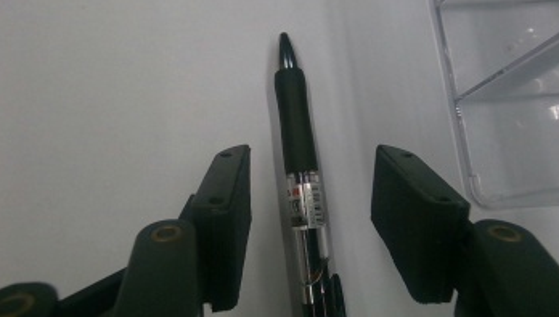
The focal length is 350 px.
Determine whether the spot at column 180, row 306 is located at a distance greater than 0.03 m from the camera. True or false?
true
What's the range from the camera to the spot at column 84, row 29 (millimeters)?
The camera is 134 mm from the spot at column 84, row 29.
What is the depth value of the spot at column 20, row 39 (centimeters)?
13.2 cm.
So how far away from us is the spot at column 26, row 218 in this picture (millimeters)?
Close to 121 mm.
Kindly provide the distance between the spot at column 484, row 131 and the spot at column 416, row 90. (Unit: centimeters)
Roughly 3.0 cm.
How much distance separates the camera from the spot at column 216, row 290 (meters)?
Roughly 0.071 m.
